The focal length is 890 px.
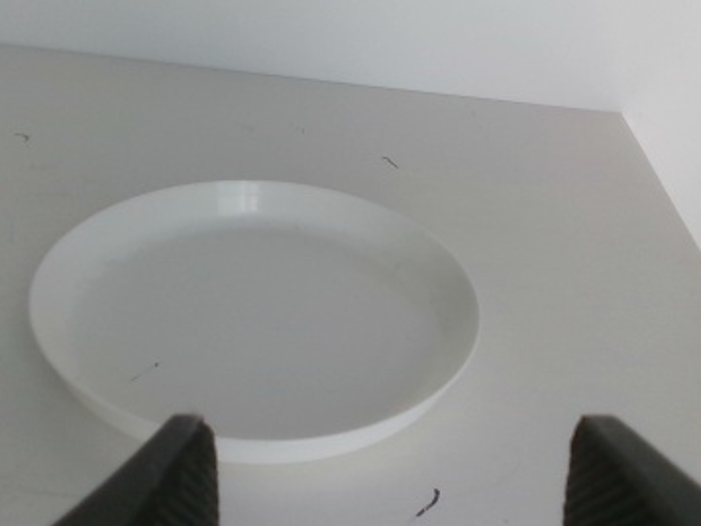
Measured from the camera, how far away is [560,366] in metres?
0.384

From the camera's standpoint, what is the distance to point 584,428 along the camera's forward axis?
112 mm

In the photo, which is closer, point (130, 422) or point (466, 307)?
point (130, 422)

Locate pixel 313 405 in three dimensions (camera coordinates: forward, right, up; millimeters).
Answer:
(346, -14, -55)

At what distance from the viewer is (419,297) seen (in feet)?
1.347

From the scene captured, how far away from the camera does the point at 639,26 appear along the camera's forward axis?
1.971 feet

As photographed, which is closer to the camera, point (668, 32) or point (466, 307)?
point (466, 307)

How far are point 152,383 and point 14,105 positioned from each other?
0.915 ft

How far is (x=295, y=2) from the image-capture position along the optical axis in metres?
0.603

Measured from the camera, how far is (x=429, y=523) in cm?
30.6

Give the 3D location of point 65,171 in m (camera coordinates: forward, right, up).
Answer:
(0.484, -0.155, 0.050)

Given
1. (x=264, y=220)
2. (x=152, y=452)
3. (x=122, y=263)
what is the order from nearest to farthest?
(x=152, y=452)
(x=122, y=263)
(x=264, y=220)

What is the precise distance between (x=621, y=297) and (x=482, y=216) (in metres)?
0.092

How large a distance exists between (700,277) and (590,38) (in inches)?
8.68

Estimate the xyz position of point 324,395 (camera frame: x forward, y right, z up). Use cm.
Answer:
(35.1, -1.0, -5.2)

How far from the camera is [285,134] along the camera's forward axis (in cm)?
55.5

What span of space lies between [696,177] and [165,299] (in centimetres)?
44.4

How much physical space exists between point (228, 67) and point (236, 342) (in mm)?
313

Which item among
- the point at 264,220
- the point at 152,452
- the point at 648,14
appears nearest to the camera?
the point at 152,452

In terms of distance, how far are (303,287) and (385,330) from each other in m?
0.047

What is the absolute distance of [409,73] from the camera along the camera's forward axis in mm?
628

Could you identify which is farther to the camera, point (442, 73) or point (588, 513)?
point (442, 73)

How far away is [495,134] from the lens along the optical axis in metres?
0.587
